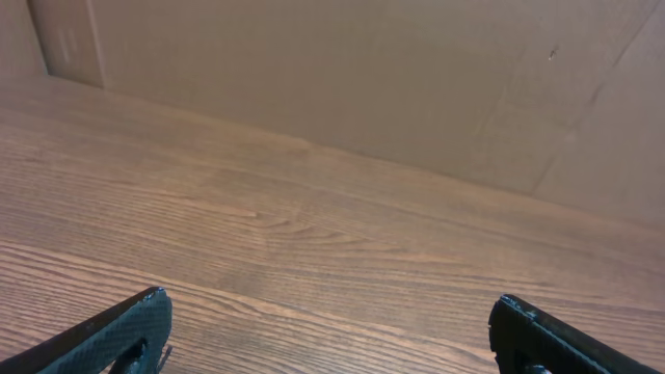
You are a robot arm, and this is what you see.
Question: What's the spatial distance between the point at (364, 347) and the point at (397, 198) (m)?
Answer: Approximately 0.265 m

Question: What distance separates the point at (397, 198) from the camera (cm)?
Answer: Approximately 50.5 cm

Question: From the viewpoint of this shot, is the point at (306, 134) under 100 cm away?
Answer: Yes

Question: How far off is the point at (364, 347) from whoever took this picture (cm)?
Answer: Approximately 27.8 cm

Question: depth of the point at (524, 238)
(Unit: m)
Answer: Approximately 0.492 m

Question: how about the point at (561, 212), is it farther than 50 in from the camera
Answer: No

